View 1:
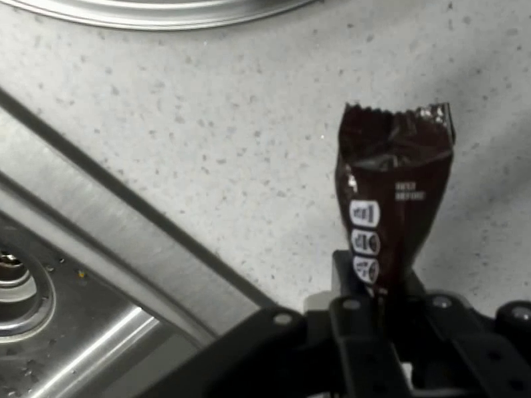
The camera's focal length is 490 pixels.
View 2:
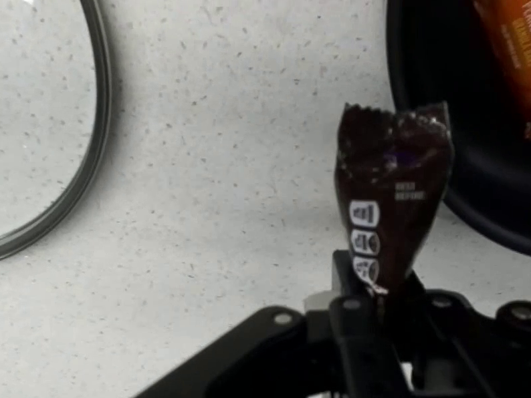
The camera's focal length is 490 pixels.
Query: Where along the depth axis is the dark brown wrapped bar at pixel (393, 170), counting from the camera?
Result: 12.6 centimetres
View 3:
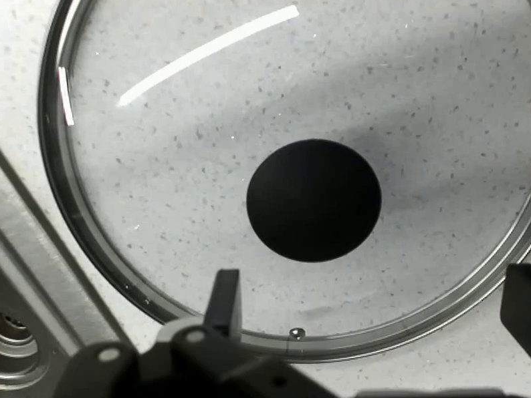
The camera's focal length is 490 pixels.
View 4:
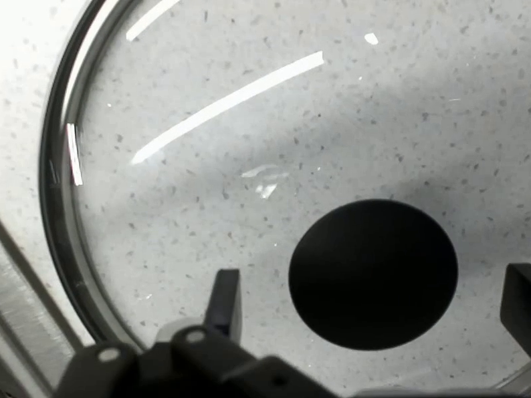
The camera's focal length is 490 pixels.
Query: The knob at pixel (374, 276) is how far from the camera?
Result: 16.7 centimetres
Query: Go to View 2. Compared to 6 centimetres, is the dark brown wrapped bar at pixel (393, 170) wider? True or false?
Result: false
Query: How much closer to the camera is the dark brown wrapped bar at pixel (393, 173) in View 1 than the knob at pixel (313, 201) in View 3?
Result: 8.4 centimetres
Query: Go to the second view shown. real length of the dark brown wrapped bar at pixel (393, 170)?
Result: 5.0 centimetres
